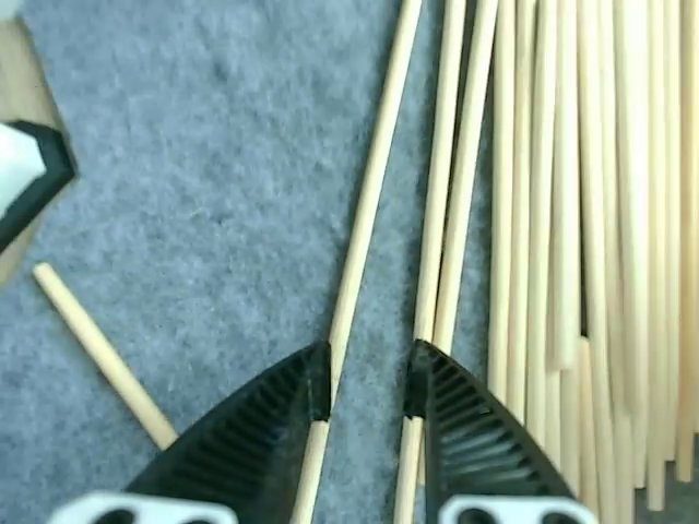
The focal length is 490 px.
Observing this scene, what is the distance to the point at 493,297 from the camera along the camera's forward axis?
5.83 inches

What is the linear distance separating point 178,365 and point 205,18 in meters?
0.098

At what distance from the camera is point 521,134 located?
0.146 m

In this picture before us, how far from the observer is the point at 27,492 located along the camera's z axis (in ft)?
0.452

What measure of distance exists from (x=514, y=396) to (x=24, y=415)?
141 mm

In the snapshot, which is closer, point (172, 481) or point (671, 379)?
point (172, 481)

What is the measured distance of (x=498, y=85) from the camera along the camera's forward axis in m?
0.145

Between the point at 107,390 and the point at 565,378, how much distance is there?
13.4cm

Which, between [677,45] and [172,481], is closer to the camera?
[172,481]

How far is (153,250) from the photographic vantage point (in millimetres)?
139

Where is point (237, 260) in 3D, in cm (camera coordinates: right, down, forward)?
(-3.6, -0.1, 14.2)

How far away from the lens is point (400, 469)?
148 mm

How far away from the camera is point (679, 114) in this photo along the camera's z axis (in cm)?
15.3

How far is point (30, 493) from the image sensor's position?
138mm

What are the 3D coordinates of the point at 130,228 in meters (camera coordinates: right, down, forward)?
(-0.065, -0.010, 0.138)

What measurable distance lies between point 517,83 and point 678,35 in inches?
2.20

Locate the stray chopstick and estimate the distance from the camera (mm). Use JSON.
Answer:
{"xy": [104, 355], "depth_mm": 137}

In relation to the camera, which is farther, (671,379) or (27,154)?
(671,379)
